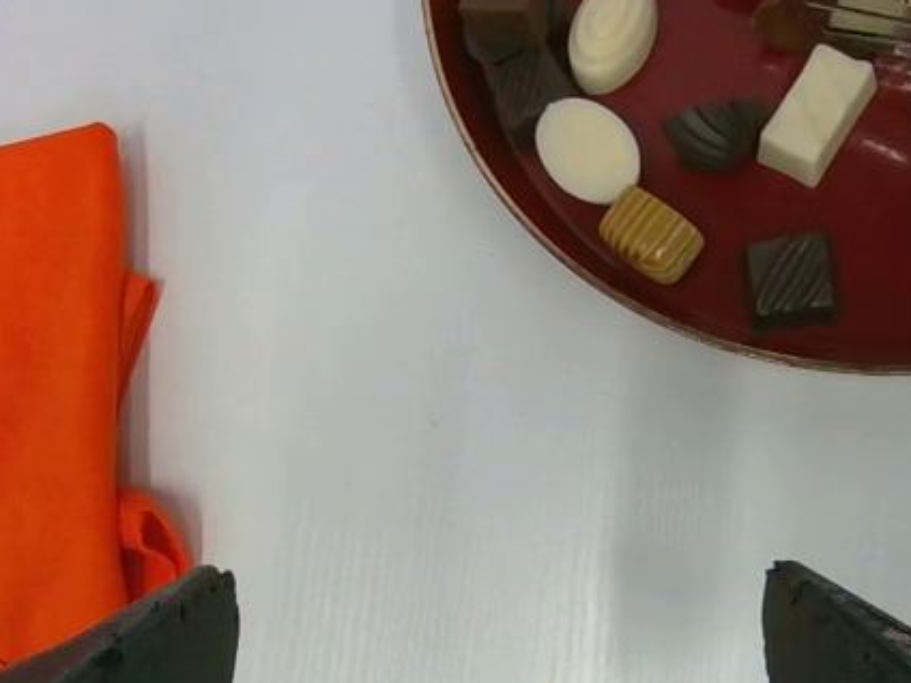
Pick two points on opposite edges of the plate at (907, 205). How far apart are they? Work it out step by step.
Physical size ~ 9.6 cm
Edge pixels: (813, 365), (896, 60)
Size in the image = sqrt((896 - 813)**2 + (365 - 60)**2) = 316 px
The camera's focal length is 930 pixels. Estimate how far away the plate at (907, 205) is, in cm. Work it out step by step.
Depth = focal length * physical size / size in the image = 930 * 9.6 / 316 = 28.3 cm
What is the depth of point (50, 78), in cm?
39.2
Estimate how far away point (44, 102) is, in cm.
39.2
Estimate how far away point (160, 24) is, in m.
0.376
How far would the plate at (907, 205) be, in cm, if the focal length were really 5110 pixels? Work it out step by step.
Depth = focal length * physical size / size in the image = 5110 * 9.6 / 316 = 155.2 cm
